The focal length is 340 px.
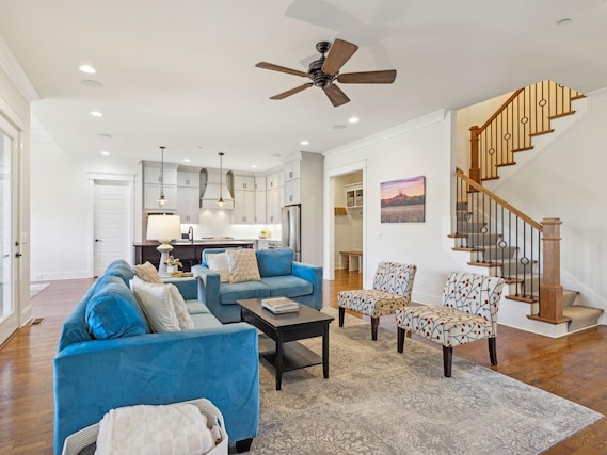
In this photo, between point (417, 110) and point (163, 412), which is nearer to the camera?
point (163, 412)

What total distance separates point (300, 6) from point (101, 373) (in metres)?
2.60

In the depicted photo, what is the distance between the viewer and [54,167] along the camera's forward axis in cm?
733

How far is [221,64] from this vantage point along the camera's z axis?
3.31m

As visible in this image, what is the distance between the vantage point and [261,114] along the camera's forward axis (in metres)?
4.80

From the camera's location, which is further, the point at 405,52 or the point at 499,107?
the point at 499,107

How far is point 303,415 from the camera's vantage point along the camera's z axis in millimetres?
2126

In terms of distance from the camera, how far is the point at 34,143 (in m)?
7.13

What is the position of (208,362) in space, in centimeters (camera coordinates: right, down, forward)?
(-48, 68, 170)

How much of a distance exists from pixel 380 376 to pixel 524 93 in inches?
205

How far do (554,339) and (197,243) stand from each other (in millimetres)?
5341

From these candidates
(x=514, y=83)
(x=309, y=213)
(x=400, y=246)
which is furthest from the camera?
(x=309, y=213)

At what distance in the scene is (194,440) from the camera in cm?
138

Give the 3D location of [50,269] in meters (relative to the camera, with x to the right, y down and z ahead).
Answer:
(-5.53, 0.91, 7.26)

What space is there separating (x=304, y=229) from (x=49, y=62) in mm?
5065

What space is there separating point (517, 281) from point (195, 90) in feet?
14.7

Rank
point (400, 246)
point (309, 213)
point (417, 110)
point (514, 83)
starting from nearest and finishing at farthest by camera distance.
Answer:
point (514, 83) < point (417, 110) < point (400, 246) < point (309, 213)

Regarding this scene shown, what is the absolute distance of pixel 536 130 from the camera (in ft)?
17.0

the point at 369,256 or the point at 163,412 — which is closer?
the point at 163,412

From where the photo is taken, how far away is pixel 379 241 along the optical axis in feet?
19.9

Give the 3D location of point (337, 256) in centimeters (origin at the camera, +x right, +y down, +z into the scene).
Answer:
(93, 79, 944)

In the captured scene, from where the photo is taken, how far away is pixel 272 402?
227cm

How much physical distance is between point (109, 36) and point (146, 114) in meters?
2.04
